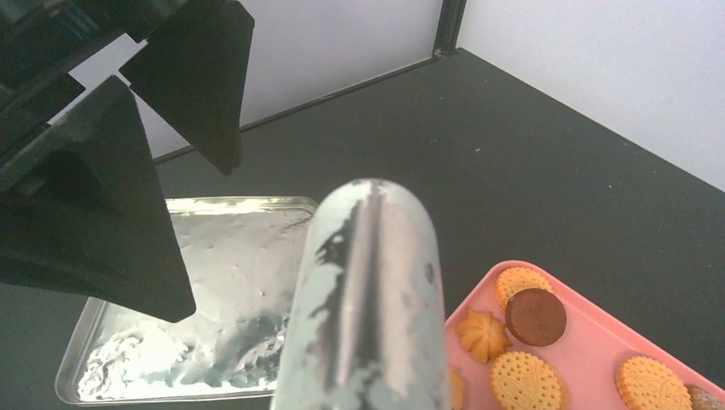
Question: To pick up the dark brown cookie near column 534, row 307, how wide is it across?
A: 35.2 centimeters
B: 9.0 centimeters
C: 4.6 centimeters
D: 17.8 centimeters
Answer: C: 4.6 centimeters

Question: Report the depth value at the pink tray.
A: 29.5 centimeters
B: 43.4 centimeters
Answer: A: 29.5 centimeters

